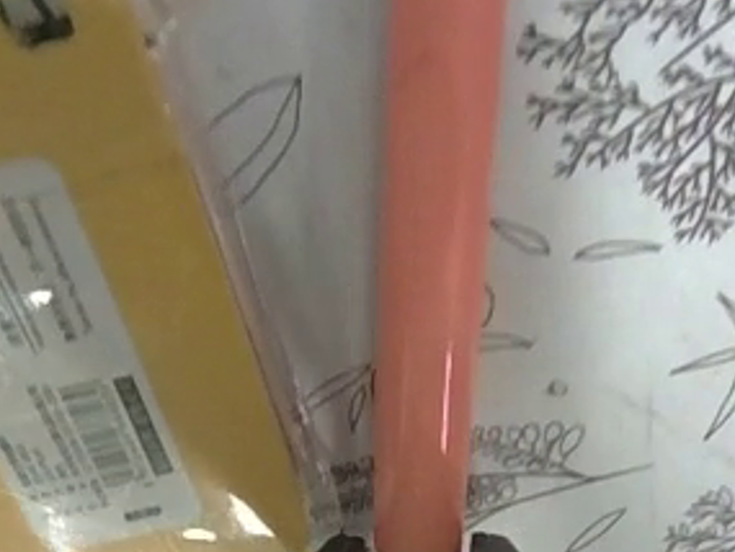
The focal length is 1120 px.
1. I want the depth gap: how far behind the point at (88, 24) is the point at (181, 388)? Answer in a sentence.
Taking the point at (88, 24) as the reference, the point at (181, 388) is farther away by 2.4 cm.
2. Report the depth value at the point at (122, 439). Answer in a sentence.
The estimated depth of the point at (122, 439) from the camera is 12.7 cm.
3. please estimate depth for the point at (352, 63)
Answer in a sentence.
The camera sees the point at (352, 63) at a depth of 11.6 cm.
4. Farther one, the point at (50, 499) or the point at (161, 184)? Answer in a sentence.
Of the point at (50, 499) and the point at (161, 184), the one farther from the camera is the point at (50, 499).
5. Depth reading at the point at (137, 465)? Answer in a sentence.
Looking through the camera, the point at (137, 465) is about 12.9 cm away.
